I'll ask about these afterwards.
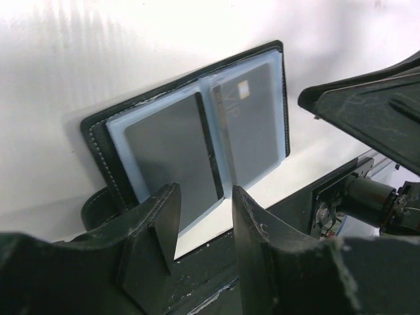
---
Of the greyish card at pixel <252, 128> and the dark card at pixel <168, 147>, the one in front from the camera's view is the dark card.
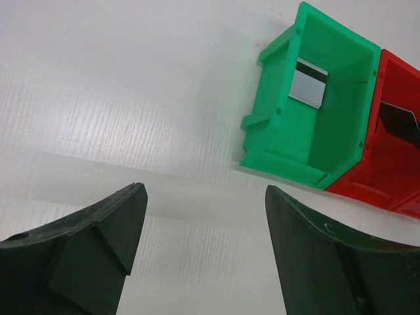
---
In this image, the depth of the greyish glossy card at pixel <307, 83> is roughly 0.35 m.
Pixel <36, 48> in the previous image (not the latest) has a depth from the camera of 0.10 m.
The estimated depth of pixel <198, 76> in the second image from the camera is 0.31 m.
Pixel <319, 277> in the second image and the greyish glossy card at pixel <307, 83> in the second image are 0.33 m apart.
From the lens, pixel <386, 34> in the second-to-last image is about 0.33 m away.
